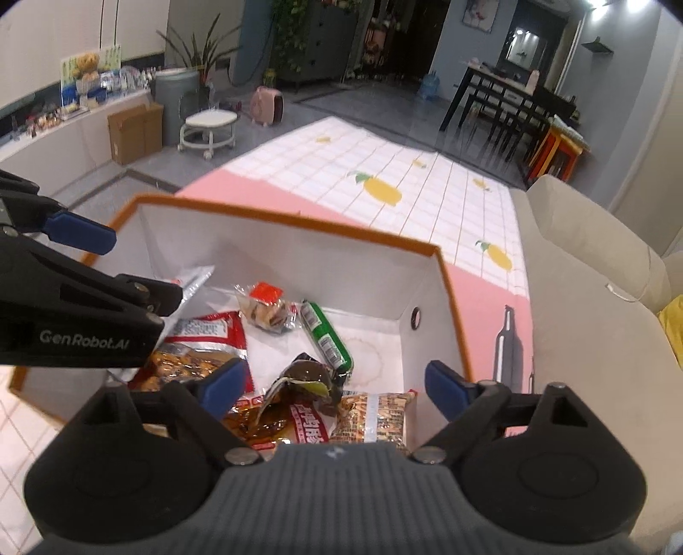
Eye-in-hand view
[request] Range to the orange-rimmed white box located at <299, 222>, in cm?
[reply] Somewhere near 27.0 cm.
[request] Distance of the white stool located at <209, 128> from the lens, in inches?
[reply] Around 49.6 in.
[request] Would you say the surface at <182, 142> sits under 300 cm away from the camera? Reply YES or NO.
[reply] YES
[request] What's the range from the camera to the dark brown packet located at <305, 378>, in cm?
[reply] The depth is 22.3 cm.
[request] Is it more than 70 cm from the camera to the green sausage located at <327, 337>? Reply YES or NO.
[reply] NO
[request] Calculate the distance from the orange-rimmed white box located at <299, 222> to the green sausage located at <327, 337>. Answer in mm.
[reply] Just about 108 mm.
